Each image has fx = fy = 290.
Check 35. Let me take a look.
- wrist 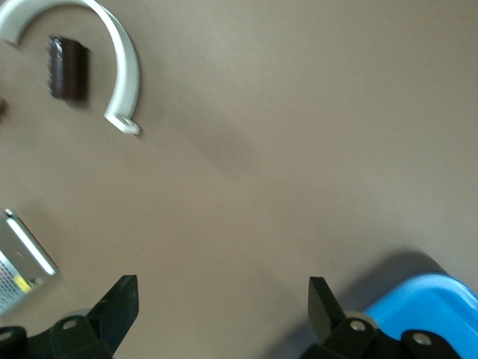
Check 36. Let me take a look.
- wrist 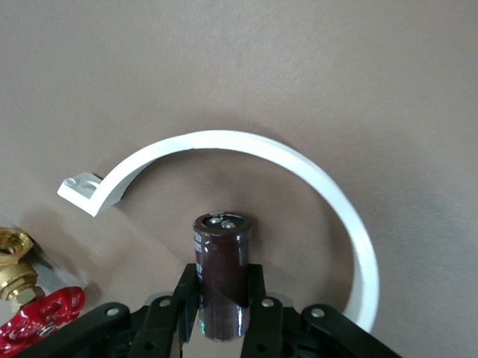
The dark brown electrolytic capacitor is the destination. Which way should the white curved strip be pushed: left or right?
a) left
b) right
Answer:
a
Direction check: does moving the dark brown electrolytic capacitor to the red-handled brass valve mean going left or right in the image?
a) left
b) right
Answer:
a
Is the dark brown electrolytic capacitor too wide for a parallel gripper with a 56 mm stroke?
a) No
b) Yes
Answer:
a
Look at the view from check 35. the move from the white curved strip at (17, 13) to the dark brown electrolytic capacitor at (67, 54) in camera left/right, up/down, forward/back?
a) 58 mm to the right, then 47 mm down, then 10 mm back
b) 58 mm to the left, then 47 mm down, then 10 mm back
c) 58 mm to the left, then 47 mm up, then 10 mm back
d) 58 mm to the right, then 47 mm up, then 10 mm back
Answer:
a
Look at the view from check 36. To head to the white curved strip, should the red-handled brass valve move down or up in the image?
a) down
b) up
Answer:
b
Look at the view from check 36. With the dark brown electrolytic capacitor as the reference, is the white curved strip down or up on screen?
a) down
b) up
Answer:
b
